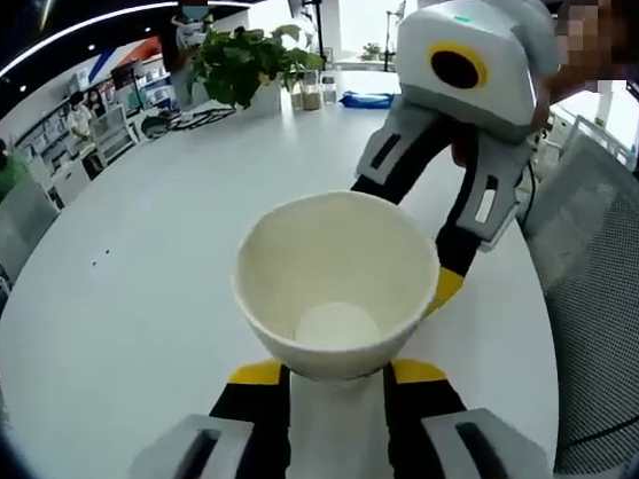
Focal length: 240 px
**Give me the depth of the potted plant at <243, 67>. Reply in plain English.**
Seen from the camera, the potted plant at <243, 67> lies at a depth of 47.1 cm.

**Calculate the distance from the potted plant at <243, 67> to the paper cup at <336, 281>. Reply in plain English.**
The paper cup at <336, 281> lies at a distance from the potted plant at <243, 67> of about 60.9 cm.

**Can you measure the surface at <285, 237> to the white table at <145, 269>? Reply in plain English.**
The distance of the surface at <285, 237> from the white table at <145, 269> is about 25.5 cm.

